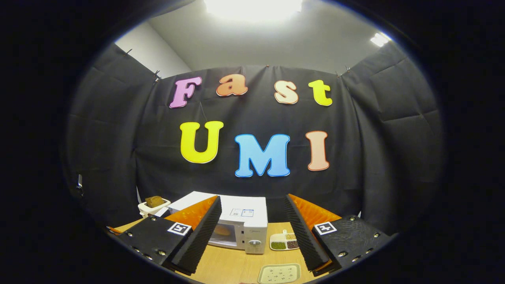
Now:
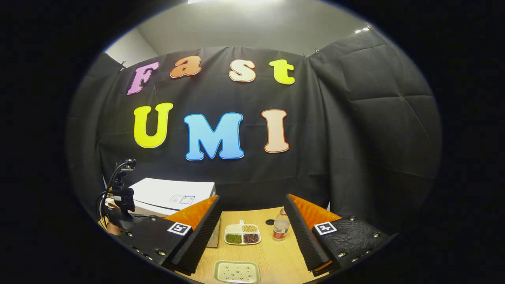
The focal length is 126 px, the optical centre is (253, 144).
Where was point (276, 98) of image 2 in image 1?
[317, 120]
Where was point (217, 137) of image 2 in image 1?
[267, 156]
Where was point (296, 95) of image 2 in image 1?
[335, 116]
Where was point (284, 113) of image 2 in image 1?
[325, 135]
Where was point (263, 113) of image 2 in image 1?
[307, 135]
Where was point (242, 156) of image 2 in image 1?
[288, 174]
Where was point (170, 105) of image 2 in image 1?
[220, 123]
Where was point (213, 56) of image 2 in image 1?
[256, 76]
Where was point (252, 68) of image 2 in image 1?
[294, 89]
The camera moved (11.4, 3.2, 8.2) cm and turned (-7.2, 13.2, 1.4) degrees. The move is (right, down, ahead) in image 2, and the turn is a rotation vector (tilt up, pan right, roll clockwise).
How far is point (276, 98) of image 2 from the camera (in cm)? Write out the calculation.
Match in image 1: (317, 120)
Lens distortion: too large to triangulate
Estimated depth ≈ 77.3 cm
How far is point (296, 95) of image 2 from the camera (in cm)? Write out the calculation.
Match in image 1: (335, 116)
Lens distortion: too large to triangulate
Estimated depth ≈ 79.9 cm
